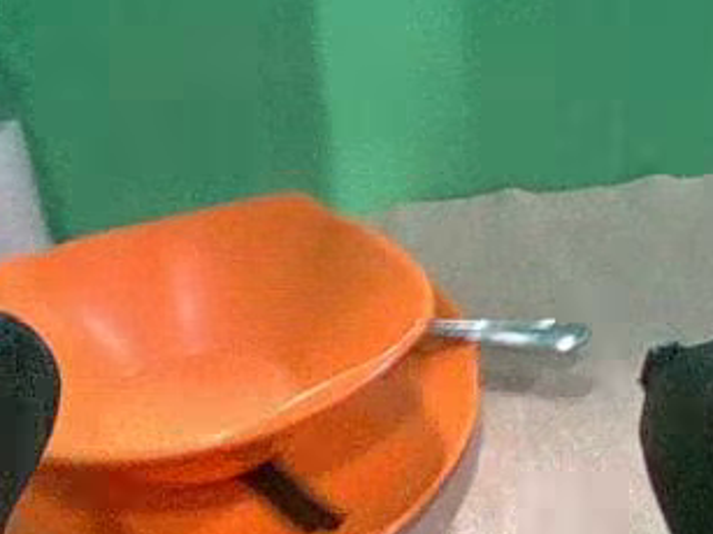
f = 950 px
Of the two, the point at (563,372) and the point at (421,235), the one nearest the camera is the point at (563,372).
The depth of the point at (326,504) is 31.7 cm.
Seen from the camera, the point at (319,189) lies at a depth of 55.4 cm.
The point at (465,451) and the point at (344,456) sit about 4.3 cm from each other.
